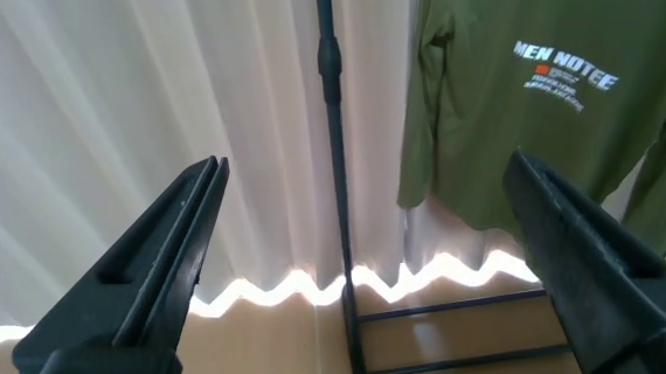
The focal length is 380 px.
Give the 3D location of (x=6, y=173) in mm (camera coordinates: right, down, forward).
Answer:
(-729, -30, 853)

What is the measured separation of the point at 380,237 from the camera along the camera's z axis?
107.6cm

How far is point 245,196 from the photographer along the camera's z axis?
930 millimetres

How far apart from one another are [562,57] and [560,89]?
46mm

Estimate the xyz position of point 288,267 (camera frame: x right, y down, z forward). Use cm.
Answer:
(-13.6, 23.9, 115.5)

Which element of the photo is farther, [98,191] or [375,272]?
[375,272]

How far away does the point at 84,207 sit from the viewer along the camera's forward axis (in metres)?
0.94

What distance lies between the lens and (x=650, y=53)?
45.0 centimetres

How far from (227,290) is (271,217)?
1.174ft

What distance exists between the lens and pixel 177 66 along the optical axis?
0.71 metres

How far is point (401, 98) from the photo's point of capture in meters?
0.78

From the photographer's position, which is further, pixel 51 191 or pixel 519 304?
pixel 519 304

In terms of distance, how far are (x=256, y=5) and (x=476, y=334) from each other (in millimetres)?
971

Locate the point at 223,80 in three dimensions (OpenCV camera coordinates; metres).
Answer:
(-0.209, -0.205, 0.728)

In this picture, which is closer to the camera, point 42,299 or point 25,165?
point 25,165

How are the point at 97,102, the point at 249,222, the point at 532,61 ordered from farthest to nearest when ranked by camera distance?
1. the point at 249,222
2. the point at 97,102
3. the point at 532,61

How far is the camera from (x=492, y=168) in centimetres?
70.7

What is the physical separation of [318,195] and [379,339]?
0.46 m

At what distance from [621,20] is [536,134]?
201 mm

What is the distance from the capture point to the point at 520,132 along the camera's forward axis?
634 millimetres

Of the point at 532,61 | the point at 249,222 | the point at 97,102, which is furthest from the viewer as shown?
the point at 249,222

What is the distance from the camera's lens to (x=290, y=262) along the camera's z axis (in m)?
1.14

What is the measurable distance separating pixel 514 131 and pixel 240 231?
2.314 feet
